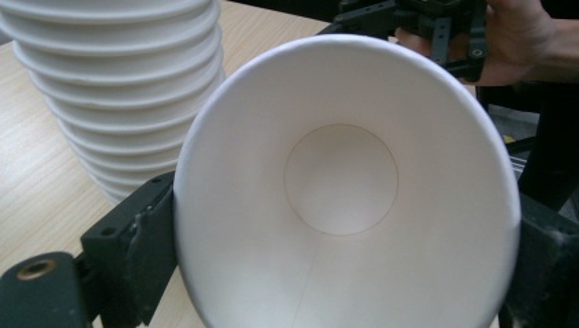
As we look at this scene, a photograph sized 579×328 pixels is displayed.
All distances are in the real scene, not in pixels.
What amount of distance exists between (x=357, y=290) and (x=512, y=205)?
0.052 metres

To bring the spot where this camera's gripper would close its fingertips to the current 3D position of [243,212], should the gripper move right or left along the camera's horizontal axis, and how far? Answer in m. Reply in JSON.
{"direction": "left", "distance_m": 0.025}

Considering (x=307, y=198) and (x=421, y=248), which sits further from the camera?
(x=307, y=198)

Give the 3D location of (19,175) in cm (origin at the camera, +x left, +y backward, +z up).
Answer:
(22.8, -24.9, -1.0)

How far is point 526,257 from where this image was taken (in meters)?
0.065

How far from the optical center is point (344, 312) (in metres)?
0.091

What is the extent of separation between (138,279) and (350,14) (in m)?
0.244

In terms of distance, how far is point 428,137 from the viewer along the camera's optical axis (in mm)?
84

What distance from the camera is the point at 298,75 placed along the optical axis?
3.16 inches

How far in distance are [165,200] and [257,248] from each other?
0.036m

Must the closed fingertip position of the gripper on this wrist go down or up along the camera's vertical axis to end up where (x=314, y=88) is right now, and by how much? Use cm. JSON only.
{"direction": "up", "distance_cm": 2.9}

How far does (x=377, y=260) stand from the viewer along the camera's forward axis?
0.101m

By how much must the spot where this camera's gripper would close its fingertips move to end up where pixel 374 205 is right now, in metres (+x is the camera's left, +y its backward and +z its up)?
(-0.024, -0.002, -0.009)

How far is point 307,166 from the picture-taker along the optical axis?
0.116m

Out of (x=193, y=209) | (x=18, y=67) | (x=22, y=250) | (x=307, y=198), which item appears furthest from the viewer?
(x=18, y=67)

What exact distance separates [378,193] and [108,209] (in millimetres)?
215

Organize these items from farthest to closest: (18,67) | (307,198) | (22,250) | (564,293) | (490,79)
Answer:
(18,67)
(490,79)
(22,250)
(307,198)
(564,293)

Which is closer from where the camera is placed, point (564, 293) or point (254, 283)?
point (564, 293)

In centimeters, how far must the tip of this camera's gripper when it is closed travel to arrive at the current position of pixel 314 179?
0.5

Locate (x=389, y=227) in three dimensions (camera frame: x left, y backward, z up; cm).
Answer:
(-3.6, -10.7, -2.3)

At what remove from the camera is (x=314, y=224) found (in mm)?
123

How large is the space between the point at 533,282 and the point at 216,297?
7.6 centimetres

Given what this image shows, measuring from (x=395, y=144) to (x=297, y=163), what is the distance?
3.7 cm

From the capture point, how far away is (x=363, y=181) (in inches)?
4.49

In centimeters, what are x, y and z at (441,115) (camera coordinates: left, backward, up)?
(-3.8, -7.4, 1.2)

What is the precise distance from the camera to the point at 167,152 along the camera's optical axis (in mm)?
148
